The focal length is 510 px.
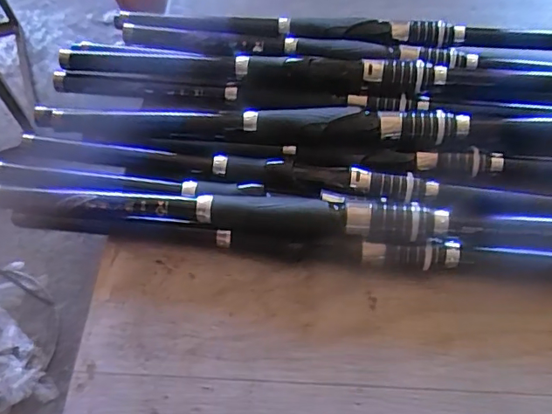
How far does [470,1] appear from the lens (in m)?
0.566

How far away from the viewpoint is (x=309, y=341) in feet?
1.261

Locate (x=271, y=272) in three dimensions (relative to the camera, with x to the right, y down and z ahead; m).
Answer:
(-0.004, 0.052, 0.412)

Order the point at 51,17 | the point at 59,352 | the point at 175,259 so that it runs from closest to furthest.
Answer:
the point at 175,259
the point at 59,352
the point at 51,17

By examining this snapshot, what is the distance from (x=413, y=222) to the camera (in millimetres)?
379

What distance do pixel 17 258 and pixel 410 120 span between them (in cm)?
113.8

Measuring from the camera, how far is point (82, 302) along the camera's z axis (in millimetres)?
1212

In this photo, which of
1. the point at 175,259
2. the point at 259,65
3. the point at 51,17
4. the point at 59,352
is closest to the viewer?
the point at 175,259

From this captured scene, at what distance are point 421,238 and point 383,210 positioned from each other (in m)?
0.036

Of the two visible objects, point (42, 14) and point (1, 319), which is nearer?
point (1, 319)

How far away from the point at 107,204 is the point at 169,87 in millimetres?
142

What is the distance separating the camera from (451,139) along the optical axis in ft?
1.413

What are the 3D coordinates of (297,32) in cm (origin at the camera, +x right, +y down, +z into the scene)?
(2.2, -17.6, 51.5)

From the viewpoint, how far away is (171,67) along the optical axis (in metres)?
0.492

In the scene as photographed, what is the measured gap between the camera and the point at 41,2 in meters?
1.691

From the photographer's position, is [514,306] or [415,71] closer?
[514,306]

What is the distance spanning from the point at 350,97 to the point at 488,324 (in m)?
0.227

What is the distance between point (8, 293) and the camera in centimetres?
121.9

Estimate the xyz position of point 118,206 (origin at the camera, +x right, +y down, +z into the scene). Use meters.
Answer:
(-0.123, 0.000, 0.405)

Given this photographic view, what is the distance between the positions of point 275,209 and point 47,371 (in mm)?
970

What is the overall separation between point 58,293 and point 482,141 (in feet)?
3.546

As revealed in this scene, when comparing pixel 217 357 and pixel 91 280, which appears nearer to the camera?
pixel 217 357

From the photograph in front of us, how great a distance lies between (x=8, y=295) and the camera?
3.990 ft
